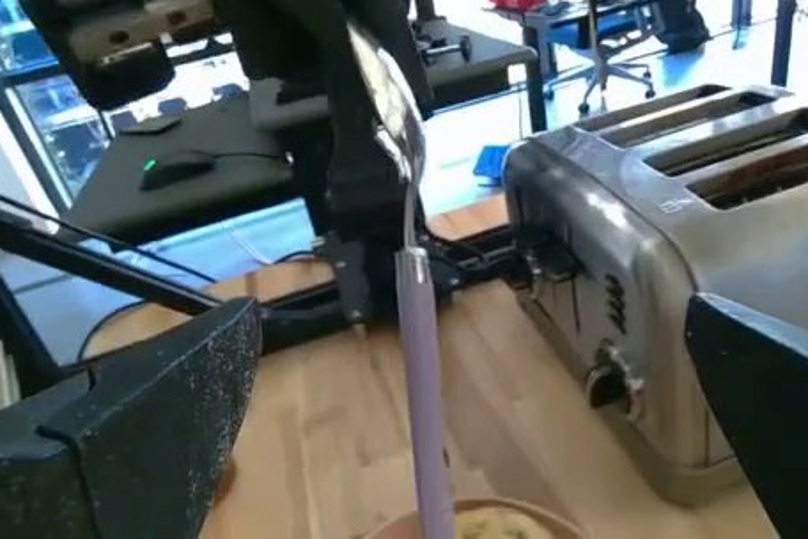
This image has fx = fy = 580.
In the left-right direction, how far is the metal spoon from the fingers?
1.7 centimeters left
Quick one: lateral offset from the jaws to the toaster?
20.2 centimeters right
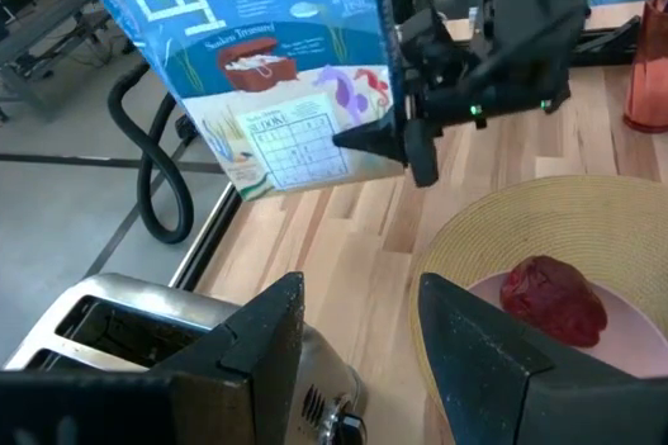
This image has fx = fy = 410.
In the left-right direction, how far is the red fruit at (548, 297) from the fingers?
17.7 centimeters right
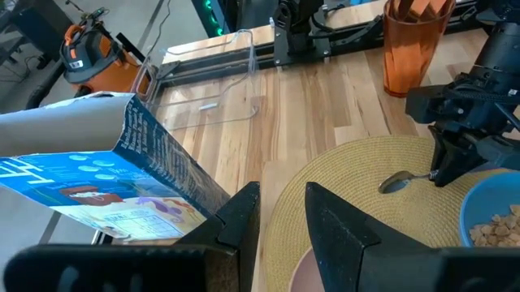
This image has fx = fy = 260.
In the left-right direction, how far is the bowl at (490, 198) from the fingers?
27.1 centimeters right
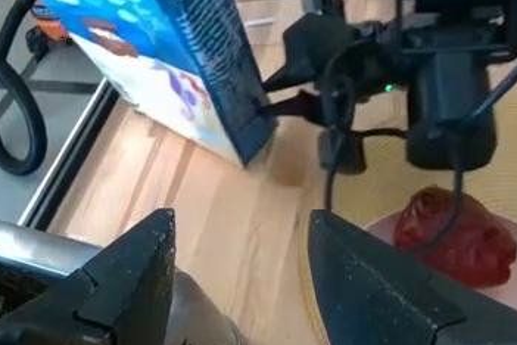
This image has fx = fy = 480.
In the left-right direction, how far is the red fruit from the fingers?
18.5 centimeters right
